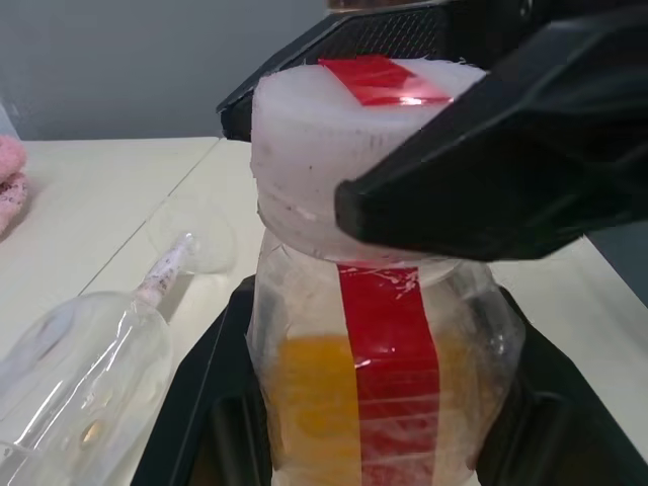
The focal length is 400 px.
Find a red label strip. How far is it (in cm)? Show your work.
Location: (392, 344)
Endpoints: (356, 377), (438, 368)
Apparent size = sqrt((438 - 356)^2 + (377 - 368)^2) = 82 px
Real size ≈ 1.1 cm
Distance from the camera = focal length * real size / apparent size = 400 * 1.1 / 82 = 5.4 cm
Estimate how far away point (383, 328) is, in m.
0.06
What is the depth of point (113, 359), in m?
0.23
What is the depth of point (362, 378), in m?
0.06
